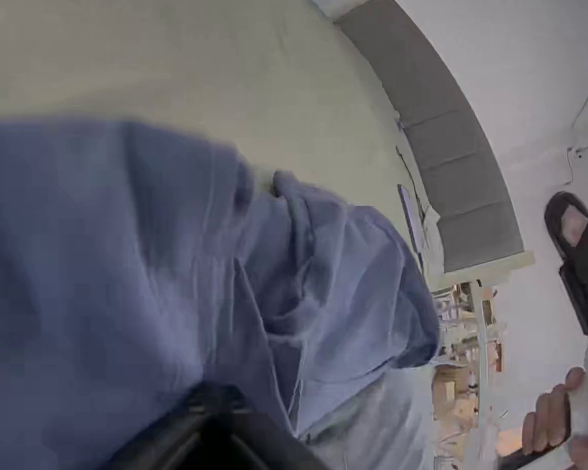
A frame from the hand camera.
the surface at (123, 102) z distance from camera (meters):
0.108
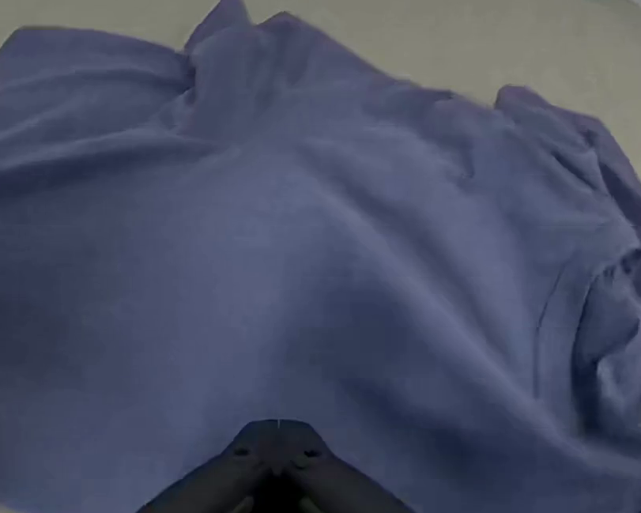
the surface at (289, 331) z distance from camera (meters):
0.187
